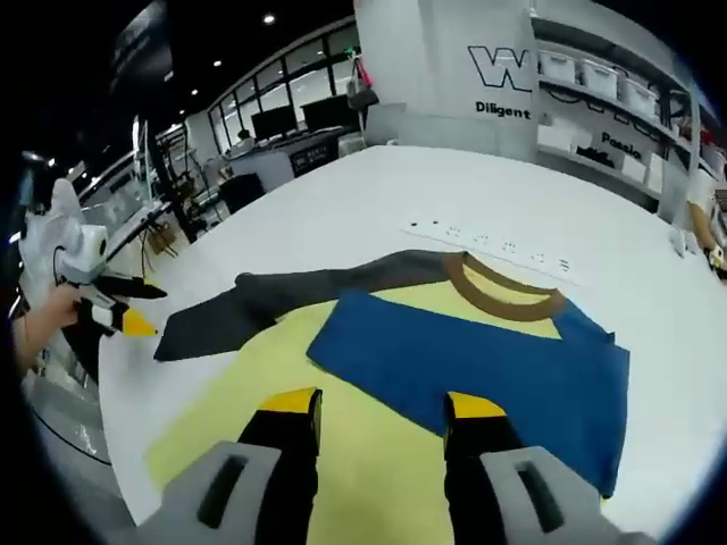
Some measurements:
Weighing the surface at (247, 117) against the surface at (557, 218) for camera distance, the nearer is the surface at (557, 218).
Relative to the camera, the surface at (495, 248) sits at a depth of 0.291m.
The camera depth at the surface at (524, 122) is 1.542m.
The camera is separated from the surface at (434, 201) by 0.413m.
From the lens, the surface at (516, 305) is about 0.212m away.
